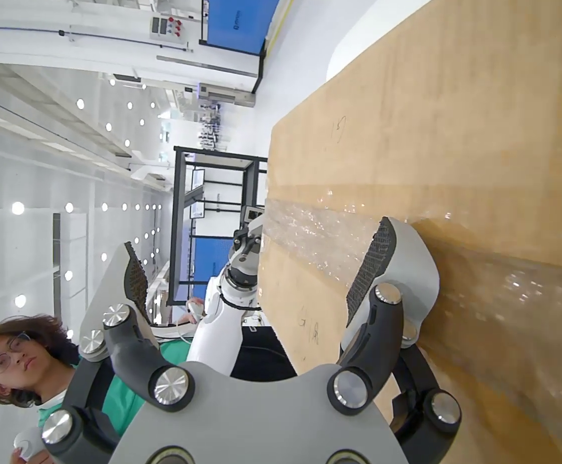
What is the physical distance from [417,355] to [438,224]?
5.2cm

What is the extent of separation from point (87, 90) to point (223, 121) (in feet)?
8.313

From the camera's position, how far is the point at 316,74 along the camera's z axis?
2140 mm

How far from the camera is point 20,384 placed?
633mm

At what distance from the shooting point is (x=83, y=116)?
399.8 cm

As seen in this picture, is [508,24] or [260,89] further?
[260,89]

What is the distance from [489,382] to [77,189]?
5627 millimetres

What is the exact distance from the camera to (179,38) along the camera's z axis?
3484 mm

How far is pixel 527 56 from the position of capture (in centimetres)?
6.7

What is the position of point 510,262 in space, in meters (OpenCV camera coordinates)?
(0.075, 0.010, 0.076)

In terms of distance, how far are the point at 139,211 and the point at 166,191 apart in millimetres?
821

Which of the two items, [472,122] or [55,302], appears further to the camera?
[55,302]

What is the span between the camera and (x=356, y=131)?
0.147 m

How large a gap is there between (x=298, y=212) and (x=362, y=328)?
0.520 feet

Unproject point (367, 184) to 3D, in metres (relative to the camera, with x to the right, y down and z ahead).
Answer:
(0.049, -0.027, 0.140)

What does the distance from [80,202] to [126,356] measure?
5.598m

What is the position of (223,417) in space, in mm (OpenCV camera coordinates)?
(-13, 42, 54)

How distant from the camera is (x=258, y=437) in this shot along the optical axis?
0.167 feet

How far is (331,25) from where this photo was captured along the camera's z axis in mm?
1877

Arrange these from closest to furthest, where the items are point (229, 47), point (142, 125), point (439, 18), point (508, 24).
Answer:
point (508, 24), point (439, 18), point (229, 47), point (142, 125)

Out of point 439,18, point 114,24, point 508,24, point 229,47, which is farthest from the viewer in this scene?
point 229,47

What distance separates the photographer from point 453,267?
0.094m

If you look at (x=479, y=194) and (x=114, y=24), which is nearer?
(x=479, y=194)
